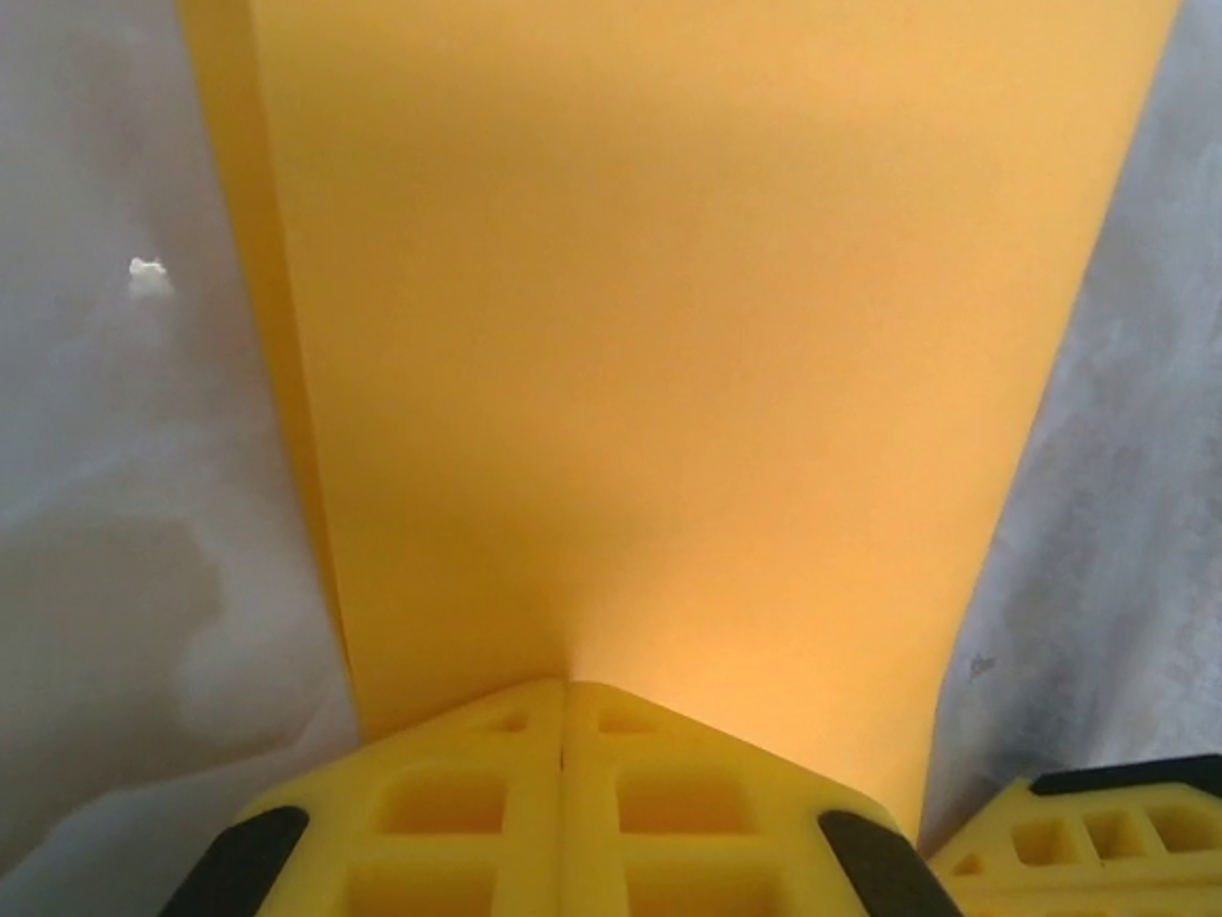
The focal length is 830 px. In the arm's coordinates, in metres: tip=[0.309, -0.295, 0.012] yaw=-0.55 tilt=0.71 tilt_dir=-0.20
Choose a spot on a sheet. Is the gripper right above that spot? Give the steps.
Sheet: at (693, 331)
Going straight down, the gripper lands at: (562, 721)
Gap right in the picture ≈ 0.018 m
Gap up in the picture ≈ 0.044 m
Picture right, in the arm's axes = (cos(yaw), sin(yaw)) = (cos(-0.55), sin(-0.55)) = (0.853, -0.523)
Picture up, in the arm's axes = (-sin(yaw), cos(yaw)) = (0.523, 0.853)
Move = gap right · picture right + gap up · picture up = 0.018 · (0.853, -0.523) + 0.044 · (0.523, 0.853) = (0.038, 0.028) m
New position = tip + move = (0.309, -0.295) + (0.038, 0.028) = (0.347, -0.267) m
Distance to move = √(0.038² + 0.028²) = 0.047 m
Lined up (within 0.02 m)? 0.047 ≥ 0.02, so no
